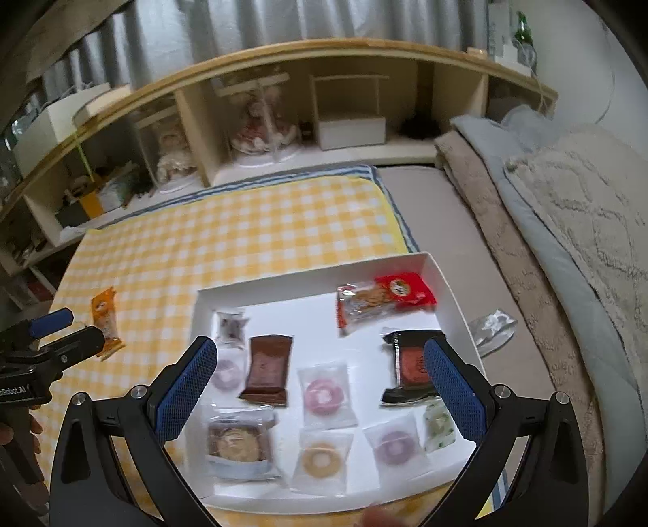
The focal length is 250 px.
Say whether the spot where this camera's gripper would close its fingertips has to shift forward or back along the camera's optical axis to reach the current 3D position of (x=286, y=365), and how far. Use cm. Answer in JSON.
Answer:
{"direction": "forward", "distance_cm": 14.2}

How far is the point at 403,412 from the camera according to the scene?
0.750 ft

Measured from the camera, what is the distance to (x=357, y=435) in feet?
0.718

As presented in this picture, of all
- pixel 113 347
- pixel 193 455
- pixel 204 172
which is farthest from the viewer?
pixel 204 172

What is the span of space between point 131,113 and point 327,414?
0.746 meters

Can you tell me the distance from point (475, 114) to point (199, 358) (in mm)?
722

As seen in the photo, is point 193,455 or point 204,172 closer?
point 193,455

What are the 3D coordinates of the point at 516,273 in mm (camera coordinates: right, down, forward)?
(322, 10, 312)

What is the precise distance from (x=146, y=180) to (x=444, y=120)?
937 mm

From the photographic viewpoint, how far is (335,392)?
9.89 inches

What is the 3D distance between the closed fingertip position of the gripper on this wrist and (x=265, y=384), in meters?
0.168

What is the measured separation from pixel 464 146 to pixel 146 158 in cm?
75.1

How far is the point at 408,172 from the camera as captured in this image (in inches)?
20.65

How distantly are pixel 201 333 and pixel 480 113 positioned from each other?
74.7 cm

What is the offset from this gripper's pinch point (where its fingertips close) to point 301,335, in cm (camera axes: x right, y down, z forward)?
(-2.2, 4.8, 17.2)

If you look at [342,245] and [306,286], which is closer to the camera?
[306,286]

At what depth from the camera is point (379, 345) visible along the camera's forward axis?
0.932ft

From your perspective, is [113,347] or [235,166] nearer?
[113,347]

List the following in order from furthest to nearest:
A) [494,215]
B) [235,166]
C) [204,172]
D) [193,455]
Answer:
[235,166] > [204,172] > [494,215] > [193,455]

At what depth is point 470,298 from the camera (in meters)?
0.326

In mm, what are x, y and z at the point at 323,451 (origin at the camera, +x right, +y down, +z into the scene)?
(5, 194, 209)

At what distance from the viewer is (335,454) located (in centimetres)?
20.6

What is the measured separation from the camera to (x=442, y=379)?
8.8 centimetres

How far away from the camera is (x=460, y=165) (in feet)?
1.373

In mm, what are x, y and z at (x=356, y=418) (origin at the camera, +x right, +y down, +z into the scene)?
(41, 164, 231)

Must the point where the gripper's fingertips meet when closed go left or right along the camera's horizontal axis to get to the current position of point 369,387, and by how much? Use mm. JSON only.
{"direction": "right", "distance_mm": 56}

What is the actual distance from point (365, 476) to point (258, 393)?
0.494 ft
